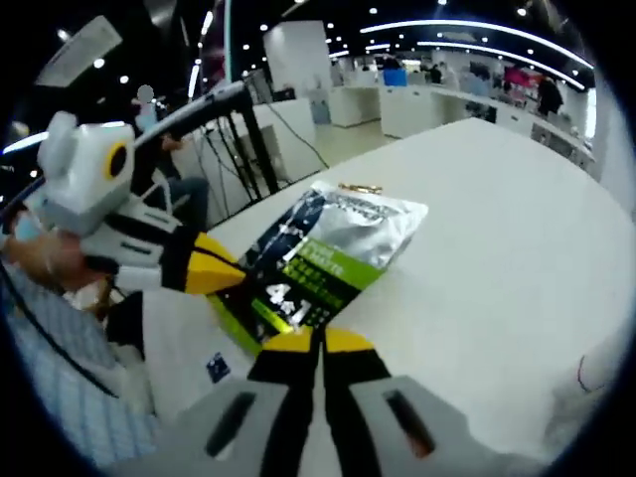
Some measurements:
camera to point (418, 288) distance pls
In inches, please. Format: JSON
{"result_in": 6.3}

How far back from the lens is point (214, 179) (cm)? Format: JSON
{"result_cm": 136.4}

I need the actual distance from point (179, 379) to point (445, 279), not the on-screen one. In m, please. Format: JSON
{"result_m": 0.258}

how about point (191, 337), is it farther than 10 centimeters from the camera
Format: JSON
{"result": true}

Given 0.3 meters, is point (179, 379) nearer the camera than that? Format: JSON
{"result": true}

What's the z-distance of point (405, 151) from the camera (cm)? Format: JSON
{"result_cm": 36.4}

